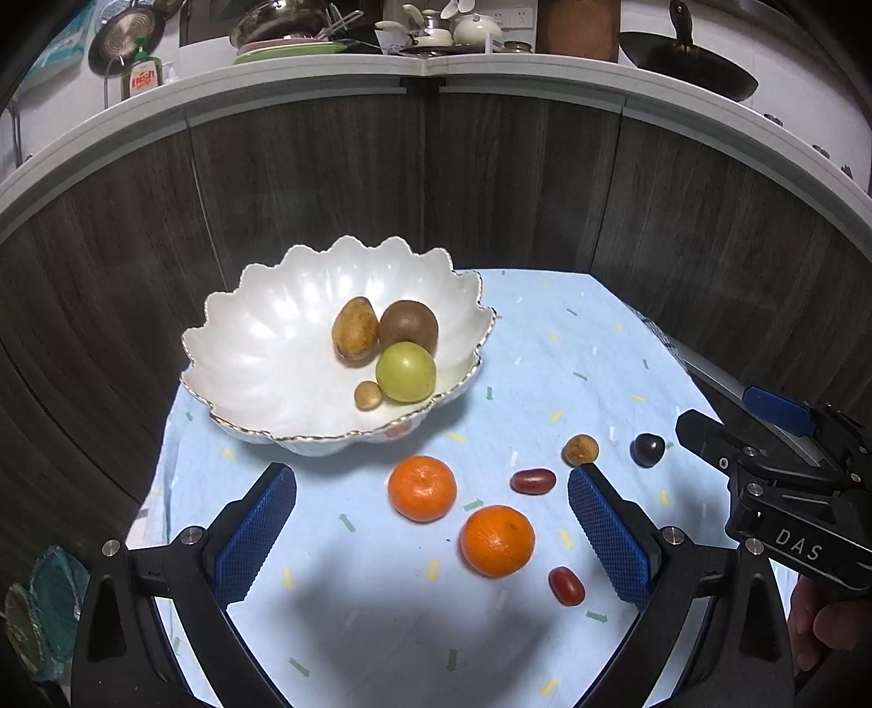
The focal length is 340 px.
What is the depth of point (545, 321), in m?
0.377
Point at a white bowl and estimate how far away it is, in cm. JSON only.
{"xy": [267, 372], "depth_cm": 30.2}
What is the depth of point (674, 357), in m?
0.329
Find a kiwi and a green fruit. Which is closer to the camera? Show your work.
Kiwi: pixel (407, 321), depth ≈ 28.7 cm
Green fruit: pixel (404, 370), depth ≈ 25.4 cm
Comparison: 25.4 < 28.7
Answer: green fruit
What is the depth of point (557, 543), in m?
0.200
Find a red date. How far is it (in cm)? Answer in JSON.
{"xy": [537, 480], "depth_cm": 22.4}
